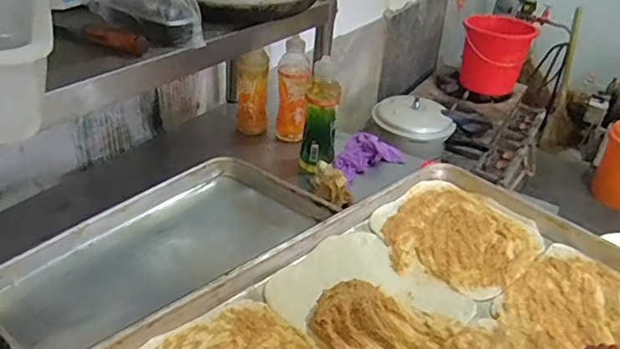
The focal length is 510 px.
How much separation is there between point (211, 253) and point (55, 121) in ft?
1.51

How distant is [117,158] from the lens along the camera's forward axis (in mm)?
1070

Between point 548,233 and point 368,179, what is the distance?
418 millimetres

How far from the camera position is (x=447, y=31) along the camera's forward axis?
2.76 meters

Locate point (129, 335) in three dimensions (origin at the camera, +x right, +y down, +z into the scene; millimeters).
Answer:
(-169, 151, 478)

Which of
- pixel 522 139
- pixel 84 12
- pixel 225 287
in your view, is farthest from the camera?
pixel 522 139

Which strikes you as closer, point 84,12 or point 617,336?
point 617,336

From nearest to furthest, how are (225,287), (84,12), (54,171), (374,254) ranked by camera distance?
1. (225,287)
2. (374,254)
3. (84,12)
4. (54,171)

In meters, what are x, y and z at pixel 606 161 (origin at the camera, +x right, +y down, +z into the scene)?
(1.433, -0.063, 2.463)

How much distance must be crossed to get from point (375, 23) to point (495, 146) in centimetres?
82.5

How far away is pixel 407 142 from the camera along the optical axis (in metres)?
1.74

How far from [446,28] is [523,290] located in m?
2.40

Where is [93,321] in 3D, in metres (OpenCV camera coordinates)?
(-0.243, 0.165, 0.571)

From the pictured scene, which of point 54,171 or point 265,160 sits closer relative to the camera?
point 54,171

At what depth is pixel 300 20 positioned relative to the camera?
39.98 inches

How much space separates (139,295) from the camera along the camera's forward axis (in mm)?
615

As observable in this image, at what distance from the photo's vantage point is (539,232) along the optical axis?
69.8 centimetres

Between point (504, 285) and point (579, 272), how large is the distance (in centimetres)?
10.8

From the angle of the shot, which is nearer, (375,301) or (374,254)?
(375,301)

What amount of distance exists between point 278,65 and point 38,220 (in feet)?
1.74

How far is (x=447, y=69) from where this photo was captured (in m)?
2.71

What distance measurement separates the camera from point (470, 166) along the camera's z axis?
2110mm

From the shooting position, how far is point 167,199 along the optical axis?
2.395ft
